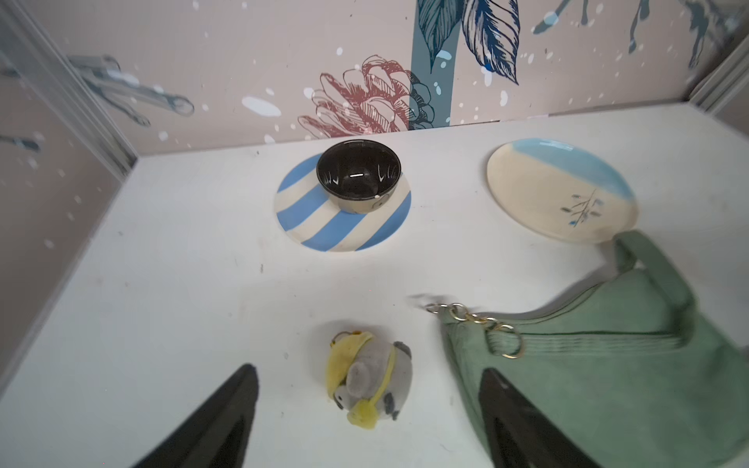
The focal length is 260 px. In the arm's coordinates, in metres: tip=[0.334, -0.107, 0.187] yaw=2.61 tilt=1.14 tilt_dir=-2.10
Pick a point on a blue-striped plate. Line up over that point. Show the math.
Blue-striped plate: pixel (323, 228)
Spot straight below the gripper: (370, 414)
Offset right in the image ≈ -0.064 m
Offset up in the image ≈ 0.206 m
Image right, in the arm's axes = (cos(yaw), sin(yaw)) = (cos(2.61), sin(2.61)) = (-0.862, 0.507)
Image up, in the arm's axes = (-sin(yaw), cos(yaw)) = (-0.507, -0.862)
Move = offset right * image right + offset up * image up = -0.064 * (-0.862, 0.507) + 0.206 * (-0.507, -0.862) = (-0.049, -0.210) m
New position = tip + move = (0.334, -0.107) + (-0.049, -0.210) = (0.285, -0.317) m
Length of the move = sqrt((-0.049)^2 + (-0.210)^2) = 0.216 m
Lined up to begin with (within 0.02 m)? 0.216 >= 0.02, so no
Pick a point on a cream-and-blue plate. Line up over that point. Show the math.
Cream-and-blue plate: pixel (555, 187)
Spot straight below the gripper: (370, 414)
Offset right in the image ≈ 0.282 m
Offset up in the image ≈ 0.275 m
Image right, in the arm's axes = (cos(yaw), sin(yaw)) = (cos(2.61), sin(2.61)) = (-0.862, 0.507)
Image up, in the arm's axes = (-sin(yaw), cos(yaw)) = (-0.507, -0.862)
Move = offset right * image right + offset up * image up = 0.282 * (-0.862, 0.507) + 0.275 * (-0.507, -0.862) = (-0.383, -0.094) m
New position = tip + move = (0.334, -0.107) + (-0.383, -0.094) = (-0.049, -0.201) m
Length of the move = sqrt((-0.383)^2 + (-0.094)^2) = 0.394 m
Lined up to begin with (within 0.02 m)? 0.394 >= 0.02, so no
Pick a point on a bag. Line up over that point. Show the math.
Bag: pixel (633, 377)
Spot straight below the gripper: (370, 414)
Offset right in the image ≈ 0.257 m
Offset up in the image ≈ 0.033 m
Image right, in the arm's axes = (cos(yaw), sin(yaw)) = (cos(2.61), sin(2.61)) = (-0.862, 0.507)
Image up, in the arm's axes = (-sin(yaw), cos(yaw)) = (-0.507, -0.862)
Move = offset right * image right + offset up * image up = 0.257 * (-0.862, 0.507) + 0.033 * (-0.507, -0.862) = (-0.238, 0.102) m
New position = tip + move = (0.334, -0.107) + (-0.238, 0.102) = (0.096, -0.005) m
Length of the move = sqrt((-0.238)^2 + 0.102^2) = 0.259 m
Lined up to begin with (within 0.02 m)? 0.259 >= 0.02, so no
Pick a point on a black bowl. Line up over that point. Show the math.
Black bowl: pixel (357, 166)
Spot straight below the gripper: (370, 414)
Offset right in the image ≈ -0.019 m
Offset up in the image ≈ 0.286 m
Image right, in the arm's axes = (cos(yaw), sin(yaw)) = (cos(2.61), sin(2.61)) = (-0.862, 0.507)
Image up, in the arm's axes = (-sin(yaw), cos(yaw)) = (-0.507, -0.862)
Move = offset right * image right + offset up * image up = -0.019 * (-0.862, 0.507) + 0.286 * (-0.507, -0.862) = (-0.129, -0.256) m
New position = tip + move = (0.334, -0.107) + (-0.129, -0.256) = (0.205, -0.363) m
Length of the move = sqrt((-0.129)^2 + (-0.256)^2) = 0.287 m
Lined up to begin with (within 0.02 m)? 0.287 >= 0.02, so no
